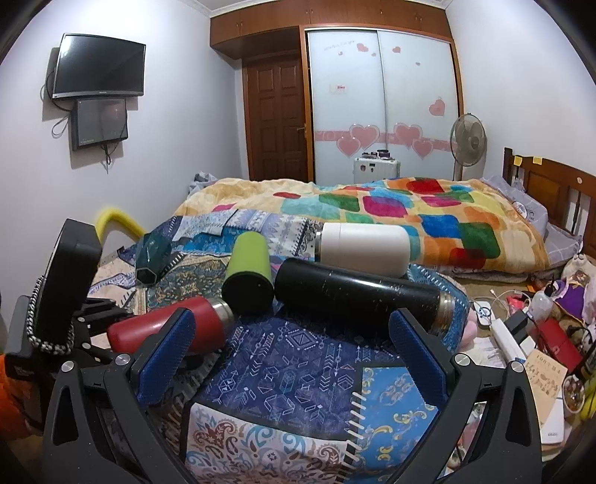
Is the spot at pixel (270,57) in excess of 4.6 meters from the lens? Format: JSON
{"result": false}
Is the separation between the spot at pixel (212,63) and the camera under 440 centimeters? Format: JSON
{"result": true}
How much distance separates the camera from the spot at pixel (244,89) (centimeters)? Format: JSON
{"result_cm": 243.8}
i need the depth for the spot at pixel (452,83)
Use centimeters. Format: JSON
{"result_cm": 136.6}
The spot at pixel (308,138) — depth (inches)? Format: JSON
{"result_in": 78.0}
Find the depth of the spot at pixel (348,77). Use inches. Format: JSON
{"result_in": 66.0}
